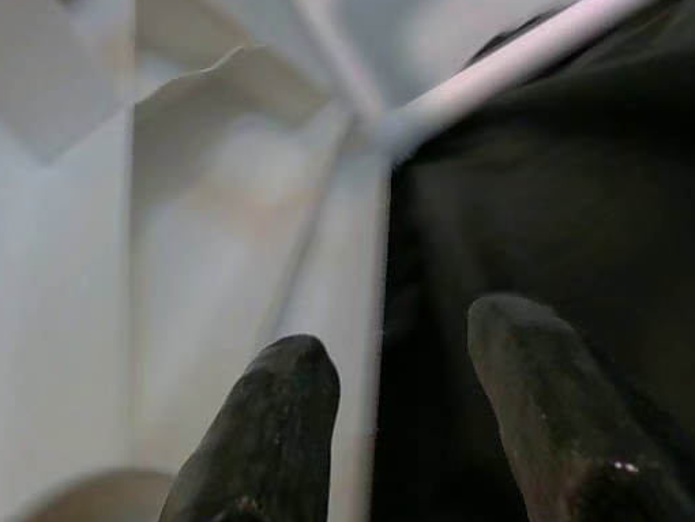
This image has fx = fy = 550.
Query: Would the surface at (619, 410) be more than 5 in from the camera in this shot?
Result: no
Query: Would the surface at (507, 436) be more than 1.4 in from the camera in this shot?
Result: yes
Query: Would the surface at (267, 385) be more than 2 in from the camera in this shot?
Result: yes
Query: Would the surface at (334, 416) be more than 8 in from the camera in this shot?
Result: no
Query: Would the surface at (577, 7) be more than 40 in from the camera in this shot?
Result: no
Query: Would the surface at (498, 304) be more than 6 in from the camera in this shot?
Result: no
